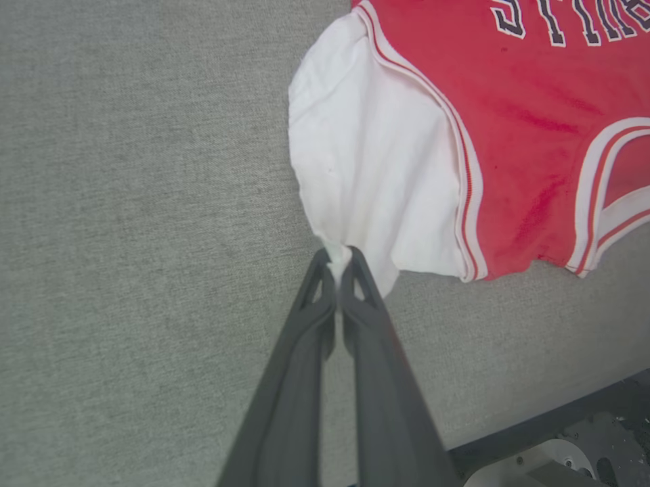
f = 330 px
The surface at (388, 237) lies at roughly 15.5 cm from the camera.
A string stretched from the surface at (388, 237) to the surface at (238, 180) would measure 8.0 cm.
Straight-line distance, the surface at (24, 301) to the surface at (248, 30): 17.5 cm.
Along the camera's viewing axis, the surface at (33, 342) is 15.2 cm out.
The surface at (130, 126) sits 17.0 cm from the camera.
